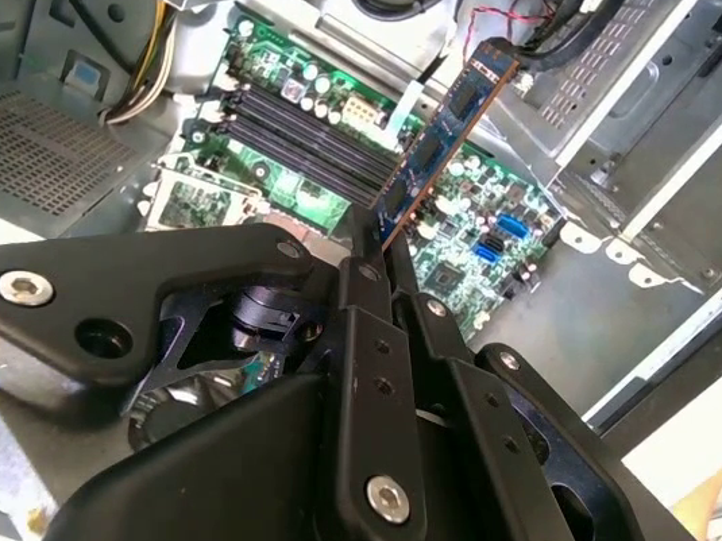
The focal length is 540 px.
(1) What's the camera's distance to the spot at <209, 305>? Use a full sentence.
Solution: Seen from the camera, the spot at <209, 305> lies at a depth of 98 mm.
(2) how far away is the spot at <428, 279> from the camera in this shot
Use a full sentence.
Solution: The photo places the spot at <428, 279> at a depth of 381 mm.
(3) Which is at less depth: the spot at <521, 223> or the spot at <203, 320>? Use a full sentence.
Solution: For the spot at <521, 223> versus the spot at <203, 320>, closer to the camera is the spot at <203, 320>.
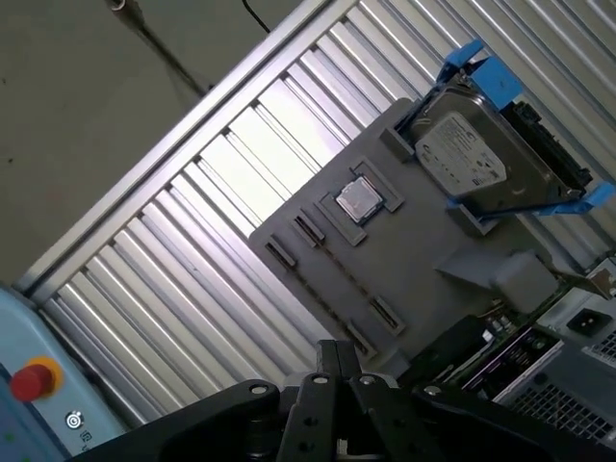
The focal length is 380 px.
(4) What's the camera's distance to the spot at <332, 161>? Use a full sentence.
Solution: Seen from the camera, the spot at <332, 161> lies at a depth of 363 mm.
(5) how far away is the spot at <443, 113> from the camera in this shot
Use a full sentence.
Solution: The photo places the spot at <443, 113> at a depth of 255 mm.
(6) Which is at less depth: the spot at <305, 369> or the spot at <434, 158>? Use a full sentence.
Solution: For the spot at <305, 369> versus the spot at <434, 158>, closer to the camera is the spot at <434, 158>.
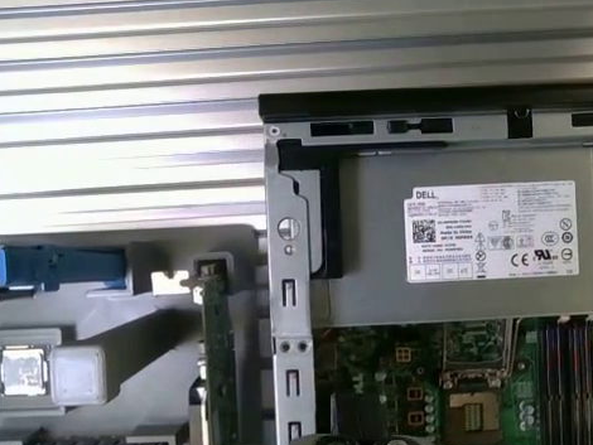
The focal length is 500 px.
(7) What's the camera's distance to the spot at <477, 235>? Use a full sentence.
Solution: Seen from the camera, the spot at <477, 235> lies at a depth of 219 mm.
(8) how far away is the spot at <548, 313> from the camera in this shot
Use a full sentence.
Solution: The photo places the spot at <548, 313> at a depth of 216 mm.
(9) Which is at less depth: the spot at <298, 223> or the spot at <176, 396>? Use a full sentence.
Solution: For the spot at <298, 223> versus the spot at <176, 396>, closer to the camera is the spot at <298, 223>.
